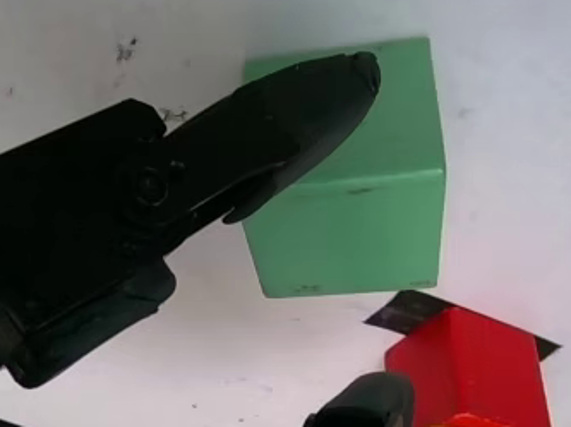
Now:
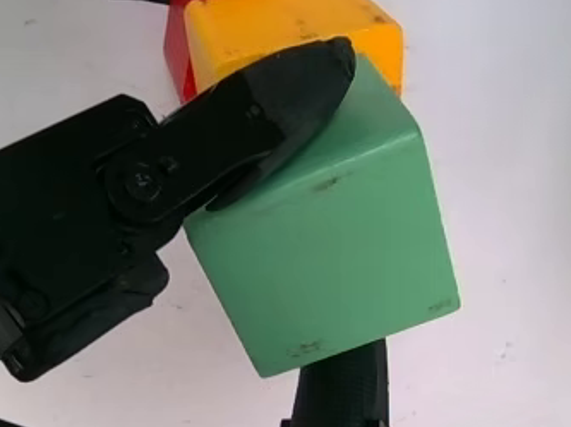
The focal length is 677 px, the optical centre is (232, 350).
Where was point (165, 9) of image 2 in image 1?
[401, 336]
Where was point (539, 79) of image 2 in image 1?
out of view
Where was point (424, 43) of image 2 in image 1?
out of view
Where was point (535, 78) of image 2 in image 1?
out of view
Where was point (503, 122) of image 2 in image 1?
out of view
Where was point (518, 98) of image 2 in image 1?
out of view
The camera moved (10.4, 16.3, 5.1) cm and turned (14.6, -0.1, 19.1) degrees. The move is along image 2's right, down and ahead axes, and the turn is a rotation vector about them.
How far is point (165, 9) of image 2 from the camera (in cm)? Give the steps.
Same point in image 1: (401, 336)
Lens distortion: small
Without the rotation = (401, 336) rotated by (-14.6, 0.1, -19.1) degrees = (420, 451)
Shift in y = 451 - 9 = 442 px
Pixels from centre = 451 - 350 = 101 px
Depth = (focal length * move down - pixels from centre * move ahead) / shift = (677 * 16.3 - 101 * 5.1) / 442 = (11035.1 - 515.1) / 442 = 10520 / 442 = 23.8 cm
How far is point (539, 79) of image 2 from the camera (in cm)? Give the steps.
Same point in image 1: out of view, so can't triangulate
Depth by eye: about 28.3 cm
